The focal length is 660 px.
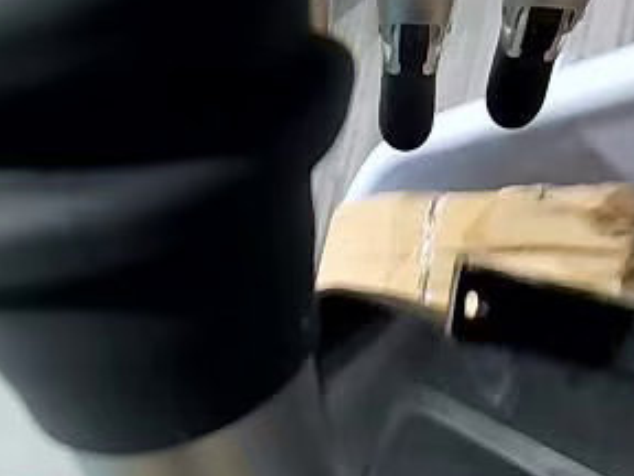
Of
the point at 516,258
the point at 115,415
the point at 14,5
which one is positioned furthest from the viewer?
the point at 516,258

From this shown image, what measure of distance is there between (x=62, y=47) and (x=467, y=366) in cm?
12.1

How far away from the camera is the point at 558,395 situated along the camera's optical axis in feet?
0.403

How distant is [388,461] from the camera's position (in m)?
0.157

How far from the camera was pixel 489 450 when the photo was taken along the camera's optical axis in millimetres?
133

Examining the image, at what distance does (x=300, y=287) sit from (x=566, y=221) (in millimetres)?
82

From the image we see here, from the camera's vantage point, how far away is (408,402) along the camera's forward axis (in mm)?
157

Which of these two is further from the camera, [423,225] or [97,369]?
[423,225]

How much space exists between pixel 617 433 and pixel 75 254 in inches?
3.61

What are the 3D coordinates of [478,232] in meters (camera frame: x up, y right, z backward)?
(0.001, 0.035, -0.142)

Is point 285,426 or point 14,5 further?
point 285,426

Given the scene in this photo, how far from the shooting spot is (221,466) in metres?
0.065

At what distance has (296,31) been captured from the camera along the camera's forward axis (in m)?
0.049

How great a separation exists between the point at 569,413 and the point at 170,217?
9.5cm

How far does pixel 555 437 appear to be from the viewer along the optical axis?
11.8 centimetres

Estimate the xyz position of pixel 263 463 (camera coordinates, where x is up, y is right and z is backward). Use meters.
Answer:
(-0.023, -0.005, -0.067)

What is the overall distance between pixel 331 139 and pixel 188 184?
0.014m

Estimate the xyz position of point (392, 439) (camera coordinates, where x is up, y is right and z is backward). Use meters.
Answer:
(-0.048, 0.018, -0.158)

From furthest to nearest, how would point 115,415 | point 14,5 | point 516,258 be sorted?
point 516,258, point 115,415, point 14,5

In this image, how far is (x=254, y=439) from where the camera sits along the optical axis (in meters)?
0.065

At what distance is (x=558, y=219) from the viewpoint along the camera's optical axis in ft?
0.417

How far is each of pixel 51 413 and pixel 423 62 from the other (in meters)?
0.097
